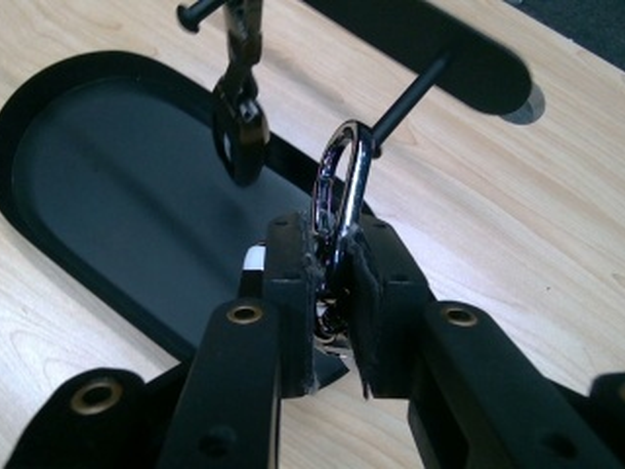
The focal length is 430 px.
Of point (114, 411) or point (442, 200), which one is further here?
point (442, 200)

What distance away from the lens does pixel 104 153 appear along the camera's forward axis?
30.6 centimetres

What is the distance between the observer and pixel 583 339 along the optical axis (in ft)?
1.001

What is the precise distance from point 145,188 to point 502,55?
253 millimetres

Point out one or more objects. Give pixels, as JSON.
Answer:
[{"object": "silver key ring", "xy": [342, 186]}]

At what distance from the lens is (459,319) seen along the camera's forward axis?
2.95 inches

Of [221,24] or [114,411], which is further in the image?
[221,24]

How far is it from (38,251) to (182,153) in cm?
12.1

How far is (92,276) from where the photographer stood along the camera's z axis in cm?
28.0

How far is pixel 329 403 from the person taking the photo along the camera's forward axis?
0.274 meters

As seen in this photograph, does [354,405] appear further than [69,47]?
No

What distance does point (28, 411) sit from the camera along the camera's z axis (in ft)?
0.834

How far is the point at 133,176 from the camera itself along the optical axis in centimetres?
30.3

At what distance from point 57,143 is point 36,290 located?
0.109 m

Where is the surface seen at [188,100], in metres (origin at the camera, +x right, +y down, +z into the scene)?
(-0.095, -0.102, 0.319)

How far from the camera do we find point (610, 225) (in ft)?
1.096

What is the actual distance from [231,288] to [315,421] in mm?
102

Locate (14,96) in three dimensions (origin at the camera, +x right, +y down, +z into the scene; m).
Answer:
(-0.206, -0.095, 0.282)
